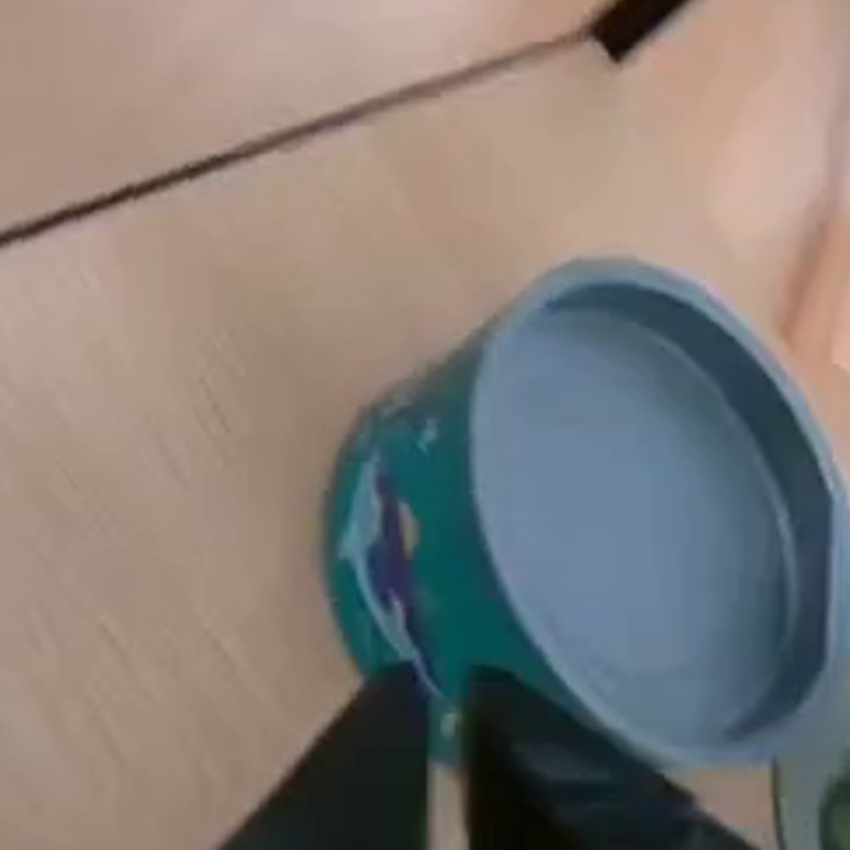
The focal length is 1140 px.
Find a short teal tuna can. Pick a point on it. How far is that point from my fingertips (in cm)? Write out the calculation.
Where the fingertips would meet: pixel (459, 705), depth ≈ 10.9 cm
Short teal tuna can: pixel (585, 498), depth ≈ 14.6 cm
Ahead = object depth - fingertip depth = 14.6 - 10.9 = 3.7 cm
Right of the fingertips ≈ 2.0 cm
Down from the fingertips ≈ -2.0 cm
Total distance = √(ahead² + right² + down²) = √(3.7² + 2.0² + (-2.0)²) = 4.7 cm
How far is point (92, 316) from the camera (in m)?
0.144
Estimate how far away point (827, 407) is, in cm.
30.1
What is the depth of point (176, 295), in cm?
15.2
